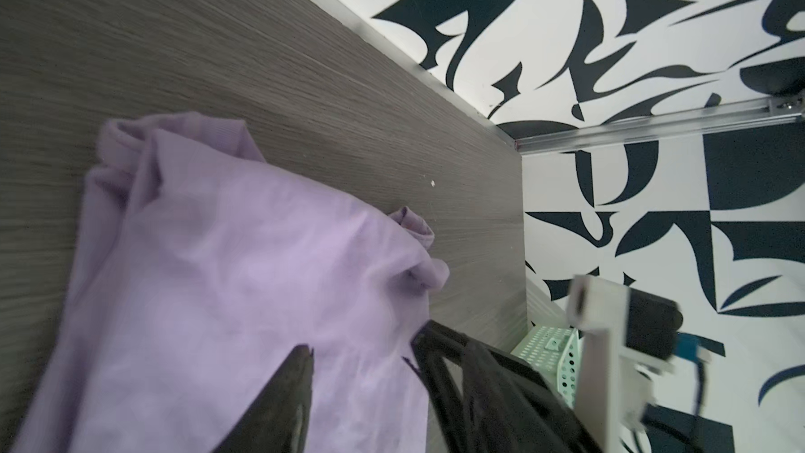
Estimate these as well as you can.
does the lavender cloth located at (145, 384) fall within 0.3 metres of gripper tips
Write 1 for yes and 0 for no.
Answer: 1
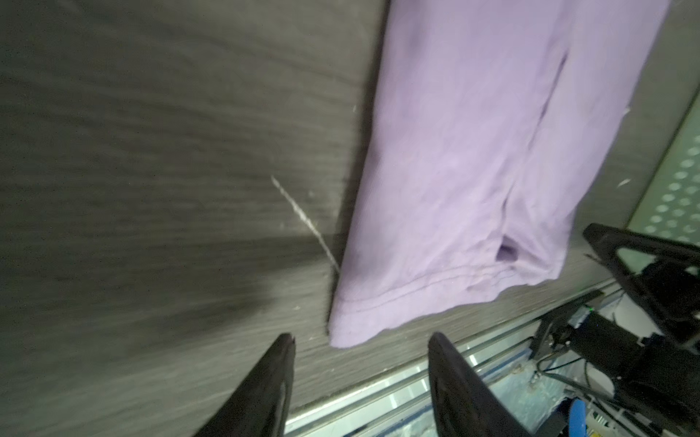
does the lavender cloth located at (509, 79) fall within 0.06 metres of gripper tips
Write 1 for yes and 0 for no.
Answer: 0
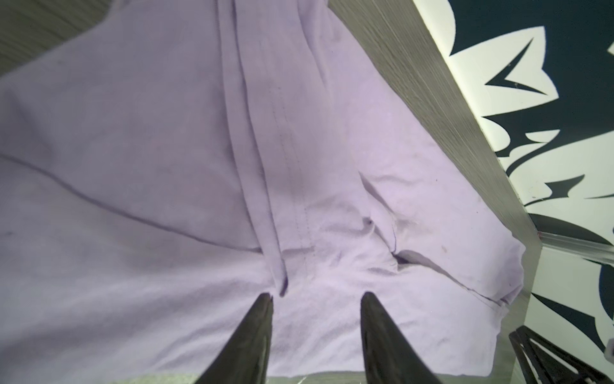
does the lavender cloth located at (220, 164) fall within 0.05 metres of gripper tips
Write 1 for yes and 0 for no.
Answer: 0
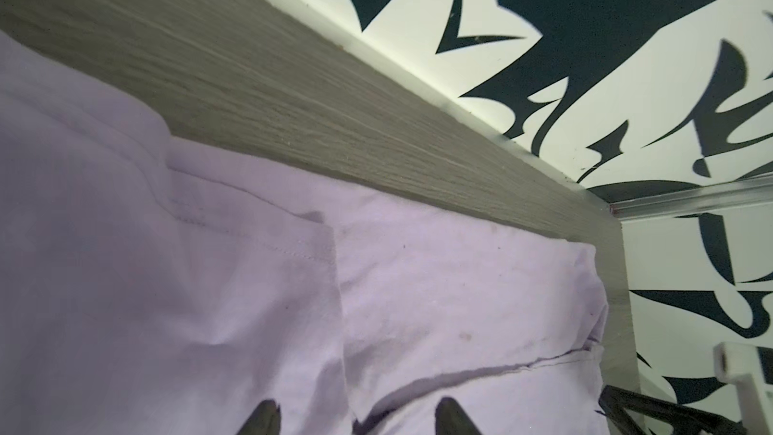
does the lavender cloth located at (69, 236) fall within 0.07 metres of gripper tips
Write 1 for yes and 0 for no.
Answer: 0
